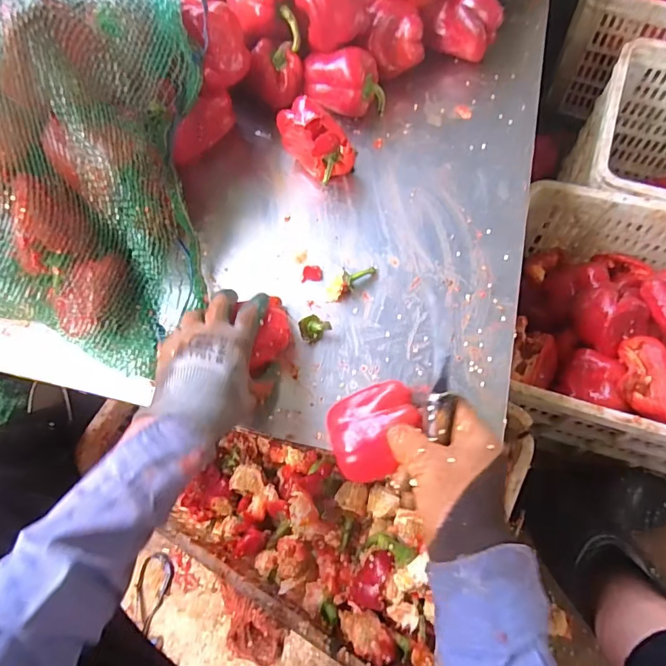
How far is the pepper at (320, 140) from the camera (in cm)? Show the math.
Edges: (284, 109), (345, 175)
Actual span ~ 11.7 cm
Span in pixels = sqrt((345 - 284)**2 + (175 - 109)**2) = 90 px
Focal length ~ 460 px
Depth = focal length * actual span / span in pixels = 460 * 11.7 / 90 = 59.8 cm
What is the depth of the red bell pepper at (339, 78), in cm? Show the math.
Edges: (303, 91), (384, 91)
Actual span ~ 11.2 cm
Span in pixels = 384 - 303 = 81 px
Depth = focal length * actual span / span in pixels = 460 * 11.2 / 81 = 63.6 cm
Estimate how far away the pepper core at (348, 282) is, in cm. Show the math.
Edges: (328, 300), (374, 267)
Actual span ~ 6.8 cm
Span in pixels = sqrt((374 - 328)**2 + (300 - 267)**2) = 57 px
Depth = focal length * actual span / span in pixels = 460 * 6.8 / 57 = 54.9 cm
